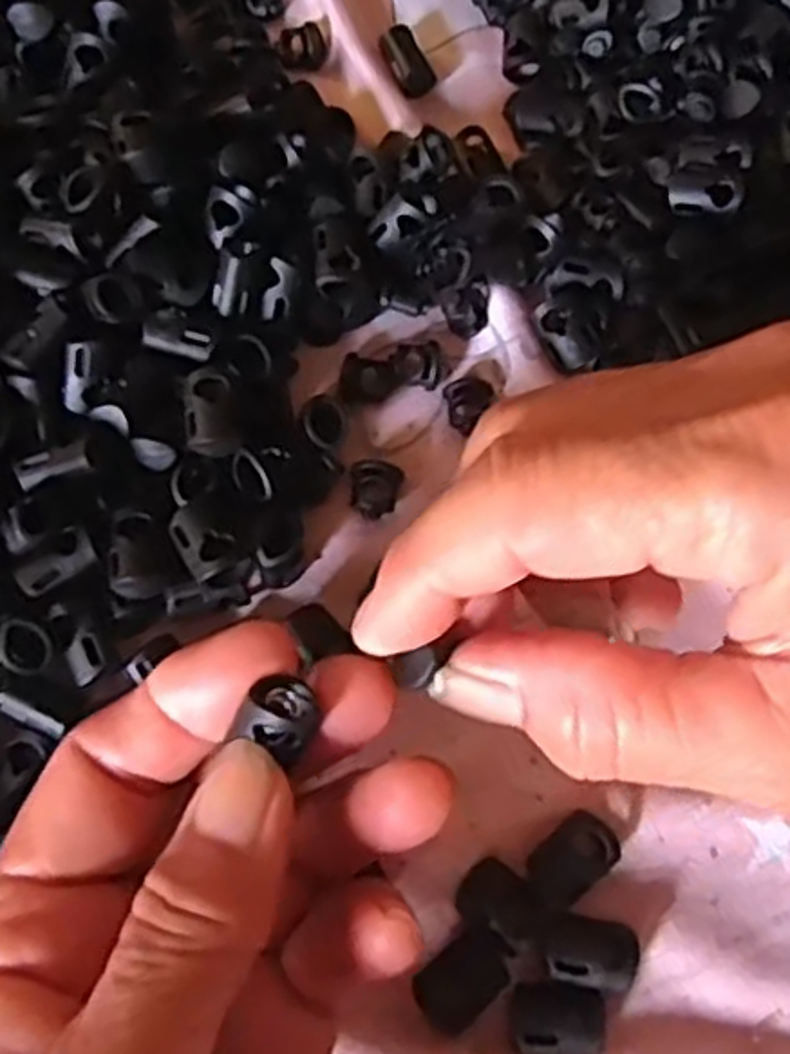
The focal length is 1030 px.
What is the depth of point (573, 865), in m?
0.229
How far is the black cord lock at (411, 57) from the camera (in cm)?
30.8
